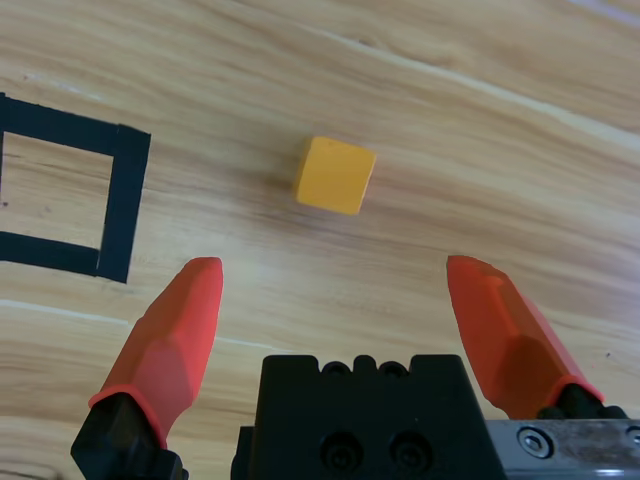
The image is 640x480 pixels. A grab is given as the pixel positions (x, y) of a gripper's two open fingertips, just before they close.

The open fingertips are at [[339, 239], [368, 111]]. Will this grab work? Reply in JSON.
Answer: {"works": true}

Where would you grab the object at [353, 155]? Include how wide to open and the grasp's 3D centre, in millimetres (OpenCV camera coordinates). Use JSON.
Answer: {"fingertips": [[282, 158], [371, 184]], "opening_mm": 61, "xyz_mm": [5, -49, 253]}

